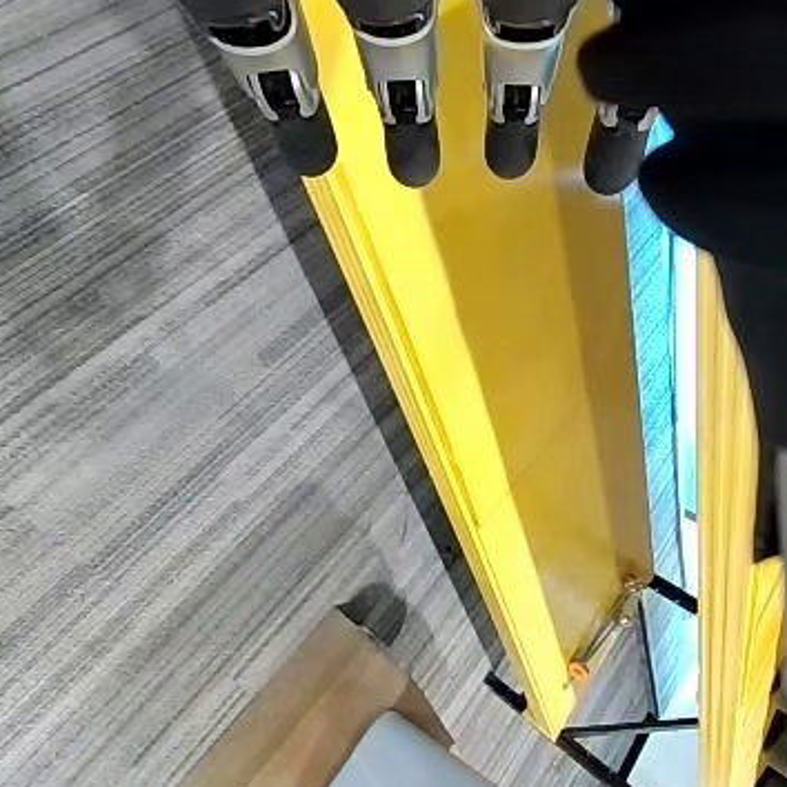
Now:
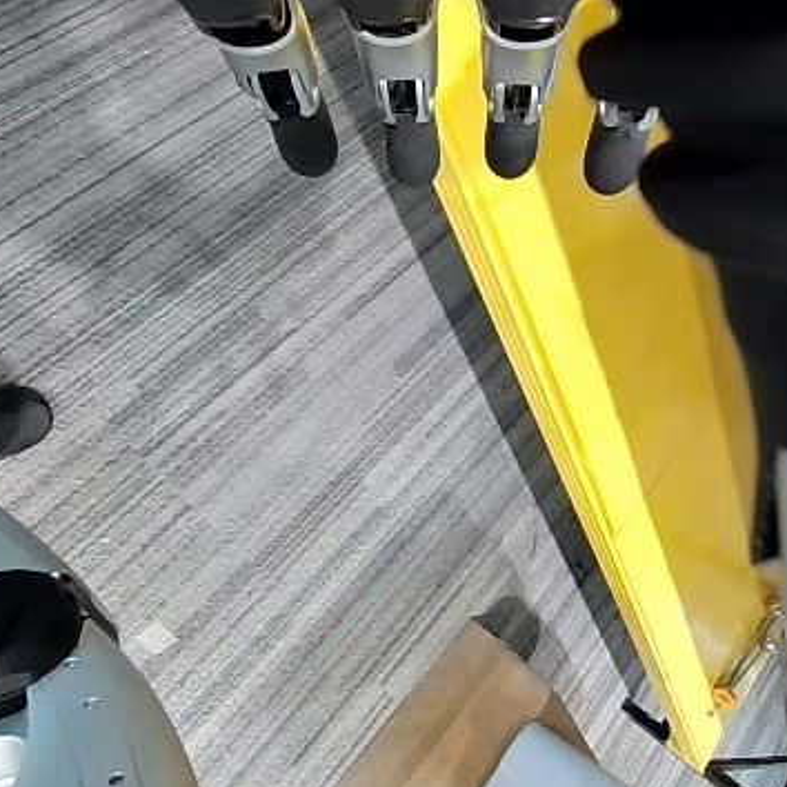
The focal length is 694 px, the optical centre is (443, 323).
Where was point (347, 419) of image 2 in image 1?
[203, 411]
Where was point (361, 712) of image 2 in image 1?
[211, 707]
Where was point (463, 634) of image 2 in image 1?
[324, 624]
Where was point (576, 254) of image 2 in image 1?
[449, 252]
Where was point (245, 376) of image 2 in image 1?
[82, 367]
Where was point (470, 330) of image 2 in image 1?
[344, 319]
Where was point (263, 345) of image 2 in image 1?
[104, 334]
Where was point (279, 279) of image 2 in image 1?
[124, 262]
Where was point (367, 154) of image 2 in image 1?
[235, 130]
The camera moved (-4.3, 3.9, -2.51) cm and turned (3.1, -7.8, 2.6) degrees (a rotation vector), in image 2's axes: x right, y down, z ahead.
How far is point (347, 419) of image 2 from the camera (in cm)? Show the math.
Same point in image 1: (203, 411)
Lens distortion: small
Corrected for the turn = (203, 411) rotated by (-3.1, 7.8, -2.6) degrees = (308, 454)
Parallax in x = 308 - 347 = -39 px
Pixels from centre = 308 - 443 = -135 px
Depth = (focal length × move right - pixels from centre × move ahead) / parallax = (694 × (-4.3) - (-135) × (-2.51)) / (-39) = (-2984.2 - 338.85) / (-39) = -3323.05 / (-39) = 85.2 cm
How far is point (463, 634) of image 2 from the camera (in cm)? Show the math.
Same point in image 1: (324, 624)
Lens distortion: small
Corrected for the turn = (324, 624) rotated by (-3.1, 7.8, -2.6) degrees = (433, 669)
Parallax in y = 669 - 634 = 35 px
Pixels from centre = 669 - 323 = 346 px
Depth = (focal length × move down - pixels from centre × move ahead) / parallax = (694 × 3.9 - 346 × (-2.51)) / 35 = (2706.6 - (-868.46)) / 35 = 3575.06 / 35 = 102.1 cm
